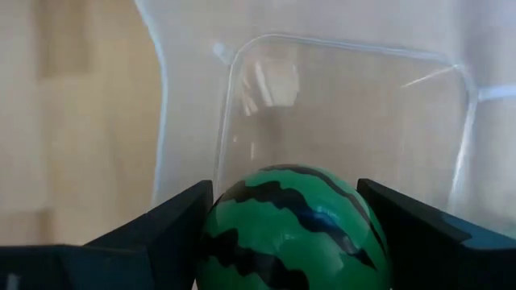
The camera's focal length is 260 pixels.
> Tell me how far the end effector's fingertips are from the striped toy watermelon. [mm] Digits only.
44
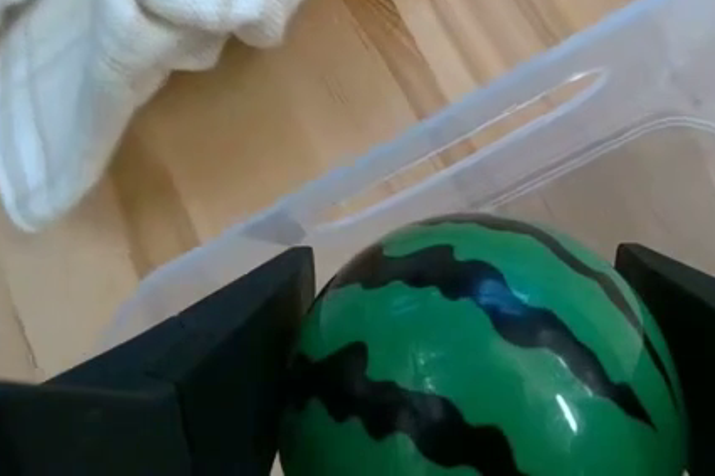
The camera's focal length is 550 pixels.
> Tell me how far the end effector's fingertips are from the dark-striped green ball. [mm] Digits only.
43
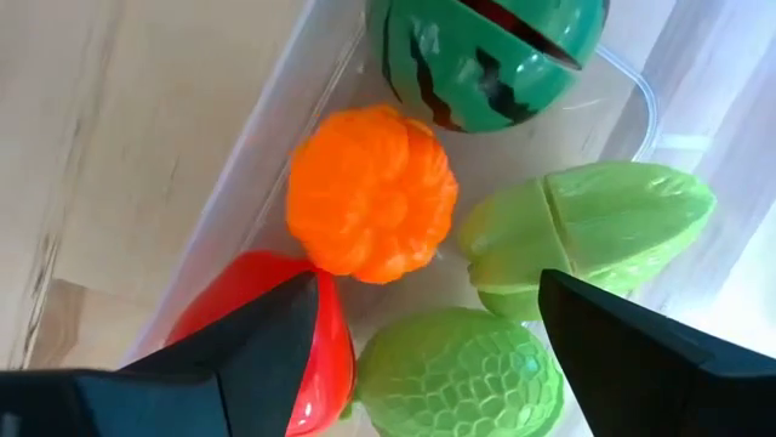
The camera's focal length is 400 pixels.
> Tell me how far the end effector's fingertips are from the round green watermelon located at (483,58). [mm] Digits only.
60
